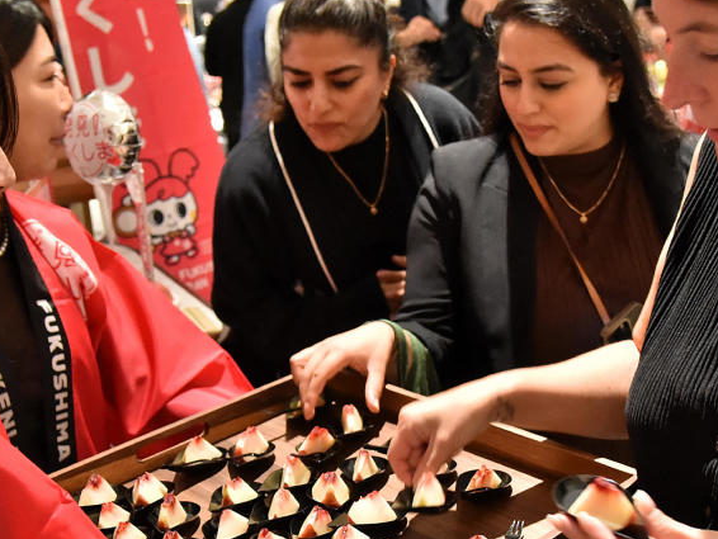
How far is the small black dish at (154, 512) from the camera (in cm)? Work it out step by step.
Endpoints: (129, 521), (201, 518)
Physical size: about 9.8 cm
Size in pixels = sqrt((201 - 129)^2 + (521 - 518)^2) = 72 px
Focal length: about 990 px
Depth = focal length * physical size / size in pixels = 990 * 9.8 / 72 = 134.8 cm
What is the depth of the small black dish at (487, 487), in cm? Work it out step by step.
Endpoints: (455, 485), (511, 483)
Physical size: about 7.3 cm
Size in pixels = sqrt((511 - 455)^2 + (485 - 483)^2) = 56 px
Depth = focal length * physical size / size in pixels = 990 * 7.3 / 56 = 129.1 cm
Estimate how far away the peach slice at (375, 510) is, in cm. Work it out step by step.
Endpoints: (347, 515), (397, 515)
Physical size: about 6.5 cm
Size in pixels = 397 - 347 = 50 px
Depth = focal length * physical size / size in pixels = 990 * 6.5 / 50 = 128.7 cm
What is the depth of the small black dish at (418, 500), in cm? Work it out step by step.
Endpoints: (394, 509), (454, 493)
Physical size: about 8.1 cm
Size in pixels = sqrt((454 - 394)^2 + (509 - 493)^2) = 62 px
Depth = focal length * physical size / size in pixels = 990 * 8.1 / 62 = 129.3 cm
